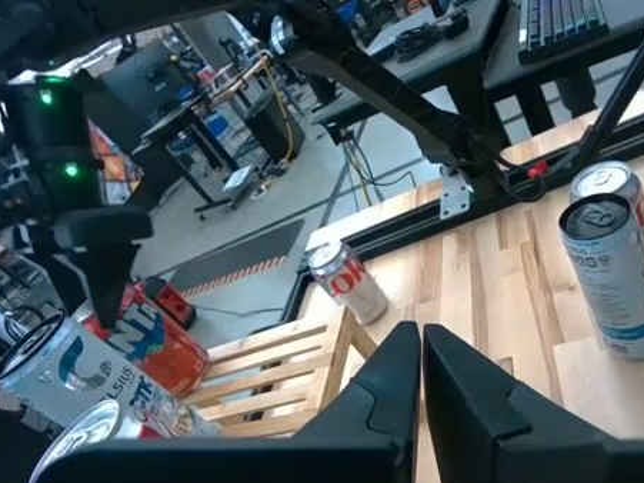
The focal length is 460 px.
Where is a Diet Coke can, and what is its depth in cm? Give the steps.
Pixel: (340, 273)
Edge pixels: (317, 247), (380, 315)
Span in pixels = √((380 - 317)² + (315 - 247)²) = 93 px
True span ≈ 13.3 cm
Depth = focal length · true span / span in pixels = 460 · 13.3 / 93 = 65.8 cm
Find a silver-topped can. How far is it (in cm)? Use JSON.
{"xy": [597, 222], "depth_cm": 35.7}
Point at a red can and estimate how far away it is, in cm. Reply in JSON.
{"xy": [147, 336], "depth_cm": 43.1}
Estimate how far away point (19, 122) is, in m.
0.37
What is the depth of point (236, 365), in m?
0.45
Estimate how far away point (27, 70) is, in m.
0.37
